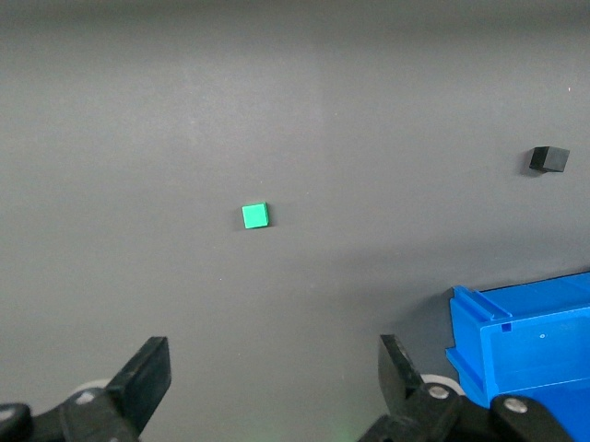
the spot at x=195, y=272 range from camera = 0.618 metres
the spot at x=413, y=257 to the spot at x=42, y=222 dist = 0.635 metres
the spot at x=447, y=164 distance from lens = 0.588 metres
